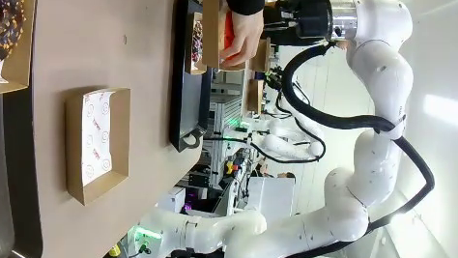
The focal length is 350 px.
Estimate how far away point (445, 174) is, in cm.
249.7
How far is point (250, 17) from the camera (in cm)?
50.6
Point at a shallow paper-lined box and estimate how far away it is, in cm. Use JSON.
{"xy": [81, 106], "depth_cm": 40.7}
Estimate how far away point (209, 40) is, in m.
0.522
